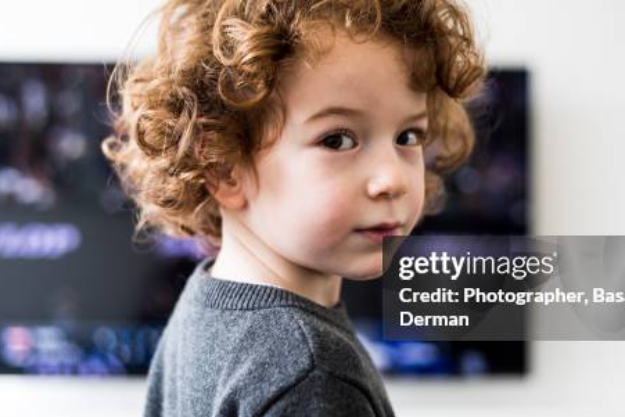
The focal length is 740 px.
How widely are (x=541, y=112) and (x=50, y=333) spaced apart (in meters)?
1.09

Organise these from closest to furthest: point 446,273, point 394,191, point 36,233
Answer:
point 394,191 → point 446,273 → point 36,233

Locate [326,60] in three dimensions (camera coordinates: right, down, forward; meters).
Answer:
(0.01, -0.09, 0.43)

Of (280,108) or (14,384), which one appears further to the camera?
(14,384)

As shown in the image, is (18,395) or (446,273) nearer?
(446,273)

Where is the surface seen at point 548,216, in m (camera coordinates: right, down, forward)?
(0.49, 0.02, 1.55)

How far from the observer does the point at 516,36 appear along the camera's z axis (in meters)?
1.50

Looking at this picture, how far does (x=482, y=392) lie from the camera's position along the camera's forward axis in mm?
1551

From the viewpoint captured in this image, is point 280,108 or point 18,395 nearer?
point 280,108

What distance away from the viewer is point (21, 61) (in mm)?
1447

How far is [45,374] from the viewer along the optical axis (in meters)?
1.48

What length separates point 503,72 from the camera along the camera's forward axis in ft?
4.87

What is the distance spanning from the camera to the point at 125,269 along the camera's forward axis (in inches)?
58.0

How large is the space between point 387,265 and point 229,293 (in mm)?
99

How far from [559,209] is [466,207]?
216mm

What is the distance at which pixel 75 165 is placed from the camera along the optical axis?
1.46 metres

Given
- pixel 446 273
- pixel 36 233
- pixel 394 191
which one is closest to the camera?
pixel 394 191

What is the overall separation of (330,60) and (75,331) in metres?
1.19

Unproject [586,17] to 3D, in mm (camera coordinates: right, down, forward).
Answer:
(560, -391, 1506)

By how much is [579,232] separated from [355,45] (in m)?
1.25

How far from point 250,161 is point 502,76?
1.14 m

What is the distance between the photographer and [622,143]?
5.01 feet

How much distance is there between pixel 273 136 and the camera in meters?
0.44
